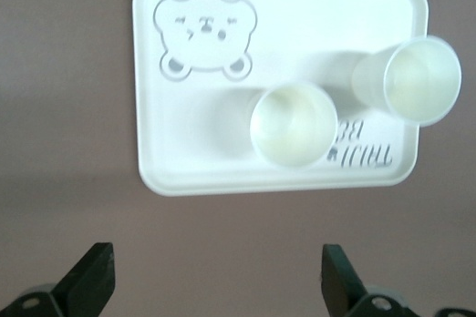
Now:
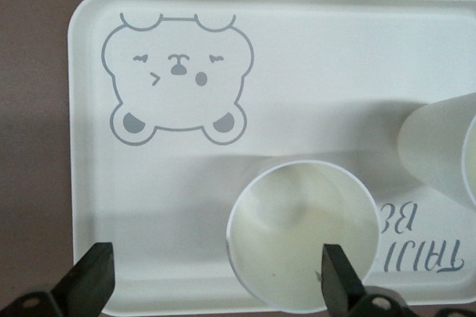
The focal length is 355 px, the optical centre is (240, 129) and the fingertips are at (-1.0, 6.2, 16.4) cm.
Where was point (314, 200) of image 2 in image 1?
[296, 117]
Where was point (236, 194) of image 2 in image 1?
[245, 115]
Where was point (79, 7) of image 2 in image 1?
out of view
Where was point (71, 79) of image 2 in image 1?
[136, 34]
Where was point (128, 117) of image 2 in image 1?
[171, 61]
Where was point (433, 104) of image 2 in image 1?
[374, 53]
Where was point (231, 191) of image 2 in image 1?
[241, 113]
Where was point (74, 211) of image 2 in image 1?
[139, 125]
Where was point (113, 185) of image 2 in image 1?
[162, 108]
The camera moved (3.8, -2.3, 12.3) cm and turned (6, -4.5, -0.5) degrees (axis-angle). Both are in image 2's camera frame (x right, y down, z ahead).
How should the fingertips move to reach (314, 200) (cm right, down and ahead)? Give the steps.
In image 1: (296, 117)
Lens distortion: small
Without the rotation = (296, 117) rotated by (-6, 4.5, 0.5) degrees = (325, 155)
Parallax in y = 155 - 200 = -45 px
Pixels from centre = 155 - 129 = 26 px
Depth = (focal length × move down - pixels from centre × move ahead) / parallax = (355 × (-2.3) - 26 × 12.3) / (-45) = (-816.5 - 319.8) / (-45) = -1136.3 / (-45) = 25.3 cm
Right of the camera = (x - centre x) × depth / focal length = (314 - 240) × 25.3 / 355 = 5.3 cm
Down from the camera = (y - centre y) × depth / focal length = (200 - 129) × 25.3 / 355 = 5.1 cm
Offset = (right, down, depth) - fingertips = (5.3, 5.1, 25.3) - (-1.0, 6.2, 16.4) = (6.3, -1.1, 8.9) cm
Between the fingers? no
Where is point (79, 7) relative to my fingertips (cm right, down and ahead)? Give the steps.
In image 1: out of view, so can't triangulate
Depth by eye ≈ 22.6 cm
Right of the camera = (x - centre x) × depth / focal length = (79 - 240) × 22.6 / 355 = -10.2 cm
Down from the camera = (y - centre y) × depth / focal length = (7 - 129) × 22.6 / 355 = -7.8 cm
Offset = (right, down, depth) - fingertips = (-10.2, -7.8, 22.6) - (-1.0, 6.2, 16.4) = (-9.2, -14.0, 6.2) cm
Between the fingers? no
